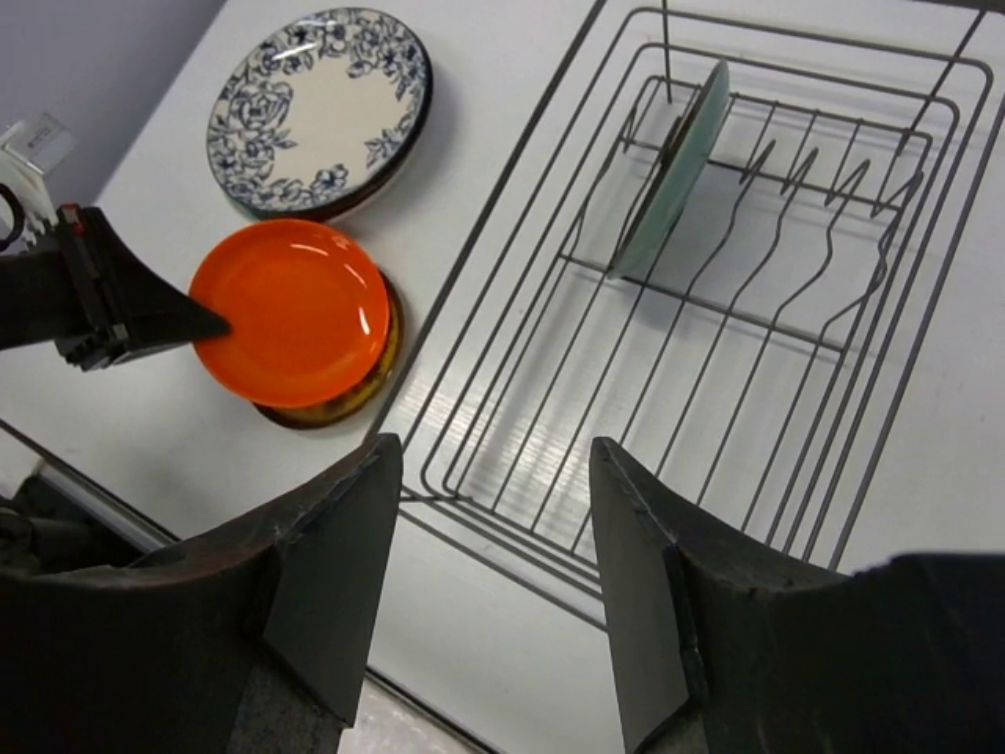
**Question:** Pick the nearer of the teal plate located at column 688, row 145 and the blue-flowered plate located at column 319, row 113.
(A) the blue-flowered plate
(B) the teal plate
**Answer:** (B) the teal plate

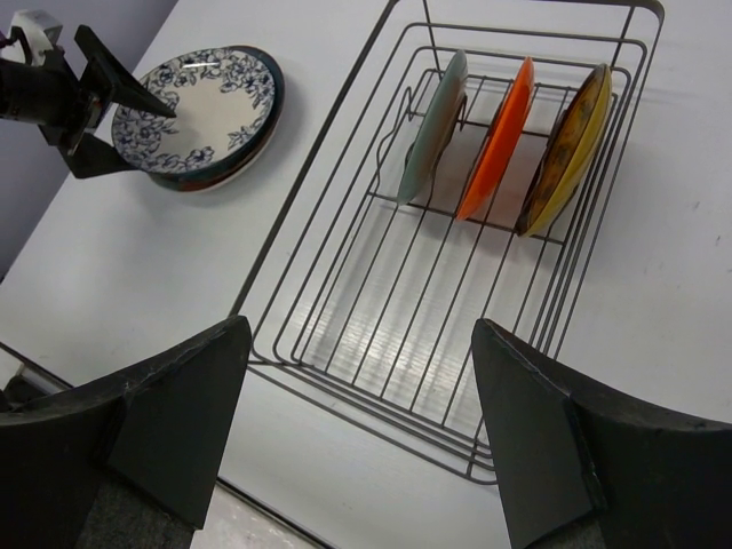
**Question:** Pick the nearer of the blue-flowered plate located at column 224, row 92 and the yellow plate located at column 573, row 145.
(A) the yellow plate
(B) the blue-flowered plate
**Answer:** (A) the yellow plate

